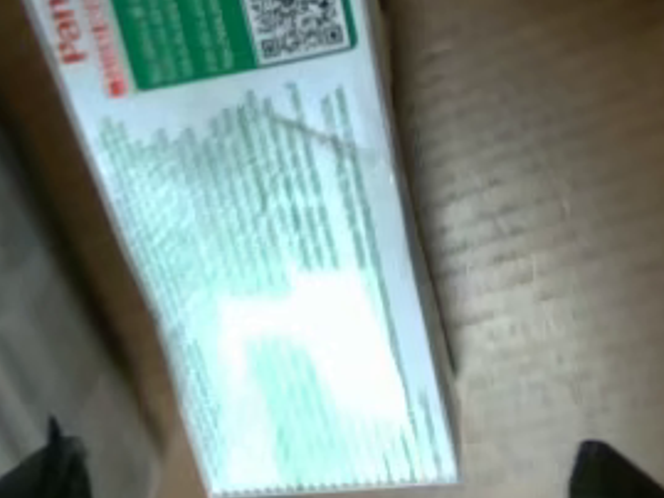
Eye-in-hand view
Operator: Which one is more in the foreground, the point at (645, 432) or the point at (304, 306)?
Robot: point at (304, 306)
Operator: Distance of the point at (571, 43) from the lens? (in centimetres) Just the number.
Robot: 13.4
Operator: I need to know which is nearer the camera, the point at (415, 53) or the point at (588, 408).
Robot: point at (415, 53)
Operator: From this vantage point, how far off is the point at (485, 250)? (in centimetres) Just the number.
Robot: 15.5
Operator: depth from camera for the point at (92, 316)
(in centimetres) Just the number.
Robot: 17.6
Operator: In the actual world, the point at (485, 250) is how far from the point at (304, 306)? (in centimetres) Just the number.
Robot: 4.1
